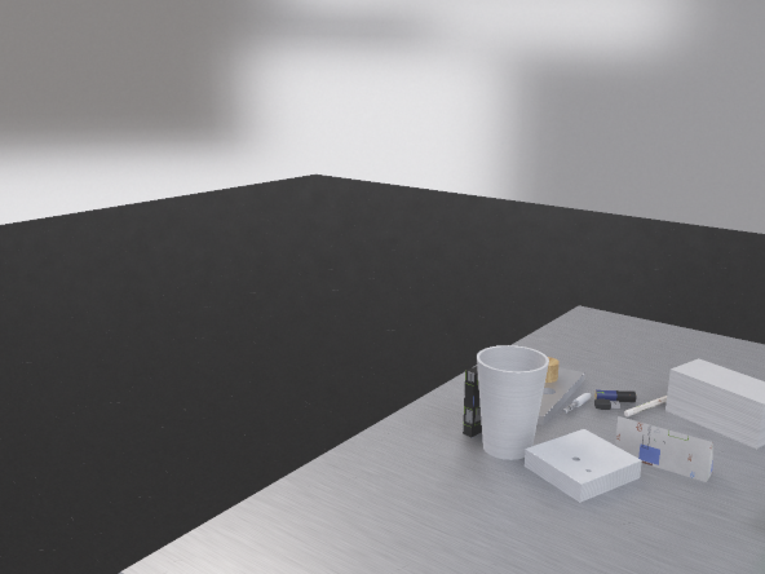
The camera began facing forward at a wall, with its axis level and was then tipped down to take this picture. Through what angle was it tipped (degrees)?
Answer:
~17 deg
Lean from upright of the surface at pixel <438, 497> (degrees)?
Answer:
~90 deg
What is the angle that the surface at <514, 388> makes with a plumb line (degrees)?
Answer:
~6 deg
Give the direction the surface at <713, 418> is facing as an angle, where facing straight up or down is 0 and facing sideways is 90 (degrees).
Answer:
~90 deg
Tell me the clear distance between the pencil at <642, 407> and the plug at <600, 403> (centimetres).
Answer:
~1.2 centimetres
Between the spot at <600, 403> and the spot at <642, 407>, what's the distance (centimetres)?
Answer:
~5.3 centimetres
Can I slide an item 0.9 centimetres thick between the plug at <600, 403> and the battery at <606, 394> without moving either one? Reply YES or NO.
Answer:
NO
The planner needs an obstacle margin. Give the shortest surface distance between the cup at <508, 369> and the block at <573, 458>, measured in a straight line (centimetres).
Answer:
~1.1 centimetres
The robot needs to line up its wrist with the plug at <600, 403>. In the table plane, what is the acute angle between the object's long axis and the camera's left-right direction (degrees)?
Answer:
~5 deg
